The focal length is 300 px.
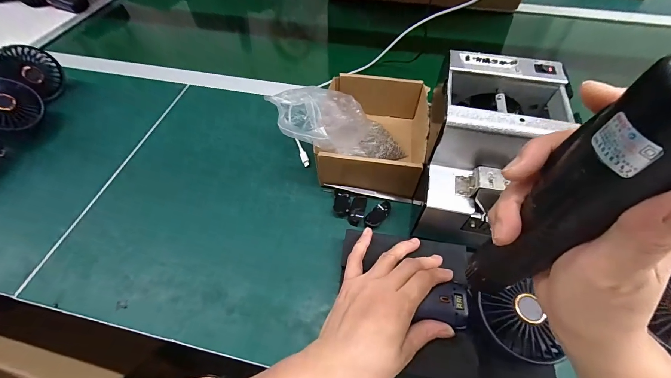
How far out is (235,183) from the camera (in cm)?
43.0

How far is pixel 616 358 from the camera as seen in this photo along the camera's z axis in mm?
156

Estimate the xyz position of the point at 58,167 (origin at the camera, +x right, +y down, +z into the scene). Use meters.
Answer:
(-0.429, -0.034, 0.457)

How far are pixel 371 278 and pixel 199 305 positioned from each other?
0.657 feet

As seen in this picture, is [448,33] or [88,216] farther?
[448,33]

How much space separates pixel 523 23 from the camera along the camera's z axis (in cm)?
73.9

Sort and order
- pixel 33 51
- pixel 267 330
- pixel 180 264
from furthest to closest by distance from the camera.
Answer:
pixel 33 51 > pixel 180 264 > pixel 267 330

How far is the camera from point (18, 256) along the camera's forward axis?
0.387 metres

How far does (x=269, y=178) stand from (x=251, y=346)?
0.220 meters

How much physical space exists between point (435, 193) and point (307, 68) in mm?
1333

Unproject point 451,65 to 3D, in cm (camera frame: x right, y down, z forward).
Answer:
(12.9, -13.7, 32.8)

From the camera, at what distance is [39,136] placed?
1.583ft

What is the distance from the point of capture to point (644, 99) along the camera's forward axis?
0.337 feet

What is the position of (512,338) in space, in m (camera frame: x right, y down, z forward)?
(0.161, 0.136, 0.269)

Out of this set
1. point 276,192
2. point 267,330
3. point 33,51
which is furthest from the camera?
point 33,51

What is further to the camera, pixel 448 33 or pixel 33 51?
pixel 448 33

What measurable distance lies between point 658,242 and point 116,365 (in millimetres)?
778

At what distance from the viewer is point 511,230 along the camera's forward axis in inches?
6.75

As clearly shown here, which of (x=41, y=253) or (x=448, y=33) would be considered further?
(x=448, y=33)

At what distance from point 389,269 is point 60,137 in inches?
22.47

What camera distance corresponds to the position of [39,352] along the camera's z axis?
2.963 ft

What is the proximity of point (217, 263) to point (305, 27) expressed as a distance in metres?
0.916

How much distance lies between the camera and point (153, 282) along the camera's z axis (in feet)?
1.164
